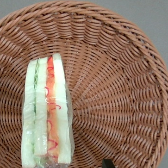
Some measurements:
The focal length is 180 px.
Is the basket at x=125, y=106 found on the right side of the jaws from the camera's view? yes
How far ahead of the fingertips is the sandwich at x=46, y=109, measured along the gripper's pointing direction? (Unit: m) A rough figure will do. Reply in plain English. Only counting the approach direction, the sandwich at x=46, y=109 is forward of the fingertip plane by 0.04 metres.
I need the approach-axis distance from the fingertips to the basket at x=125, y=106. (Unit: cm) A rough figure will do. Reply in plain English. Along the tool axis, the basket at x=125, y=106 sits beyond the tool tip by 12 centimetres.
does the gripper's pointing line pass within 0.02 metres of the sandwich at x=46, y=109 no
